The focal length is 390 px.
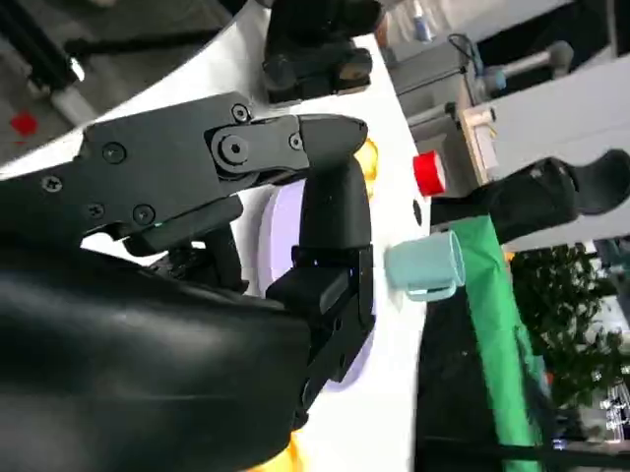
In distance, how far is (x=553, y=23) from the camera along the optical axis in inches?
75.33

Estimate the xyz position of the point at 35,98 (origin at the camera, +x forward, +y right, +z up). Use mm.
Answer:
(844, -618, 313)

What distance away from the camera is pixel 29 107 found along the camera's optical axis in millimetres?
829

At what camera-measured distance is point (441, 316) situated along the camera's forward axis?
98.9 cm

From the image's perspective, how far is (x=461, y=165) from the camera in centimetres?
188.6

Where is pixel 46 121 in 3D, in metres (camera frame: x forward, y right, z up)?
(0.849, -0.597, 0.264)

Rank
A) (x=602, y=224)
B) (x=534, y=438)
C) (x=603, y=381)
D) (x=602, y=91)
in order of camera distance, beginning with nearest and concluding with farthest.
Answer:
(x=534, y=438) < (x=602, y=91) < (x=602, y=224) < (x=603, y=381)

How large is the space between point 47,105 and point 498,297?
3.860 ft

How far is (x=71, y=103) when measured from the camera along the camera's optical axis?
865mm

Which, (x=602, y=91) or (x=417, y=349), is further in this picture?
(x=602, y=91)

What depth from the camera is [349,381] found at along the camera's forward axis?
0.34 m

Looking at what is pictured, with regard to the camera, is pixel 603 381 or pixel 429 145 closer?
pixel 429 145

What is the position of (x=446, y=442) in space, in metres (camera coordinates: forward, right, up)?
(0.781, 0.268, -0.417)

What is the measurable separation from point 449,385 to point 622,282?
4.13 meters

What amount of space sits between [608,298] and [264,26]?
4581 millimetres

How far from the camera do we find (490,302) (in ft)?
3.24

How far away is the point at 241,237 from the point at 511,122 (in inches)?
74.93

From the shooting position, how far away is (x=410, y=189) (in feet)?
2.52

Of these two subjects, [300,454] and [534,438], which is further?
[534,438]

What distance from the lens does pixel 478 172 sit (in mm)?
1803

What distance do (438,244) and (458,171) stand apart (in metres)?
1.52

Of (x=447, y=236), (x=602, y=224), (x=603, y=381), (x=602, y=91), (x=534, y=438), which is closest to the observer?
(x=447, y=236)

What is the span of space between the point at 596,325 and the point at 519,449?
3.74 metres
